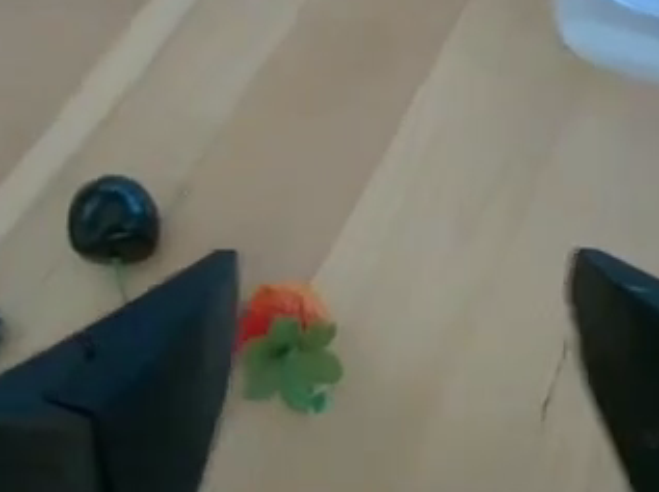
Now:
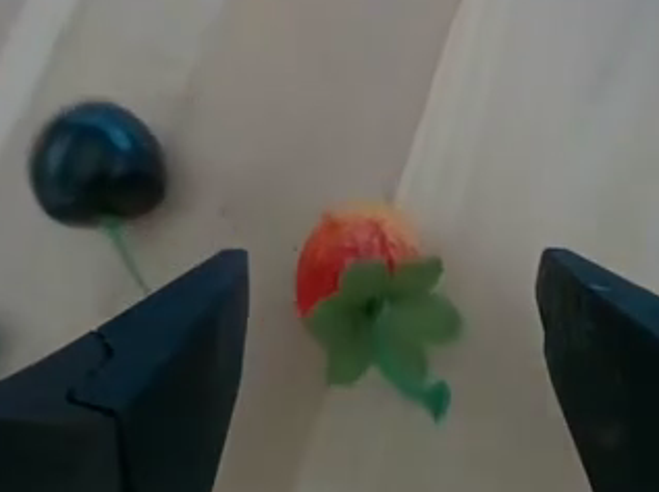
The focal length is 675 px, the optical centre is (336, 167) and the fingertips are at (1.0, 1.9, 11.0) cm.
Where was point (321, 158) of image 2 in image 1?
[269, 245]
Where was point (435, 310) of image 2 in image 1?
[325, 360]
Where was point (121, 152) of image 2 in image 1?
[133, 214]
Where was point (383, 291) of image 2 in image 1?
[294, 341]
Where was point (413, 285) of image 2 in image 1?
[314, 341]
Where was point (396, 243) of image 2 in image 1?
[309, 311]
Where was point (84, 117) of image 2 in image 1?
[111, 185]
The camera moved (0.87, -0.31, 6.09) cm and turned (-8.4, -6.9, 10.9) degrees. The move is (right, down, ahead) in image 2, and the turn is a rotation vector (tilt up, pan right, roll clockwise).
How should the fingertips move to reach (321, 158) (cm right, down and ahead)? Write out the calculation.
In image 1: (269, 245)
Lens distortion: small
Corrected for the turn = (269, 245) rotated by (8.4, 6.9, -10.9) degrees = (357, 149)
Parallax in x = 357 − 321 = 36 px
Pixels from centre = 357 − 336 = 21 px
Depth = (focal length × move right − pixels from centre × move ahead) / parallax = (675 × 0.87 − 21 × 6.09) / 36 = (587.25 − 127.89) / 36 = 459.36 / 36 = 12.8 cm
Right of the camera = (x − centre x) × depth / focal length = (321 − 336) × 12.8 / 675 = -0.3 cm
Down from the camera = (y − centre y) × depth / focal length = (158 − 167) × 12.8 / 675 = -0.2 cm
Offset = (right, down, depth) − fingertips = (-0.3, -0.2, 12.8) − (1.0, 1.9, 11.0) = (-1.3, -2.1, 1.8) cm
Between the fingers? no
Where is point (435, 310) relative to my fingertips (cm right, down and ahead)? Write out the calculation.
In image 1: (325, 360)
Lens distortion: small
Corrected for the turn = (325, 360) rotated by (8.4, 6.9, -10.9) degrees = (432, 249)
Parallax in y = 249 − 310 = -61 px
Pixels from centre = 249 − 167 = 82 px
Depth = (focal length × move down − pixels from centre × move ahead) / parallax = (675 × (-0.31) − 82 × 6.09) / (-61) = (-209.25 − 499.38) / (-61) = -708.63 / (-61) = 11.6 cm
Right of the camera = (x − centre x) × depth / focal length = (435 − 336) × 11.6 / 675 = 1.7 cm
Down from the camera = (y − centre y) × depth / focal length = (310 − 167) × 11.6 / 675 = 2.5 cm
Offset = (right, down, depth) − fingertips = (1.7, 2.5, 11.6) − (1.0, 1.9, 11.0) = (0.7, 0.6, 0.6) cm
Between the fingers? yes
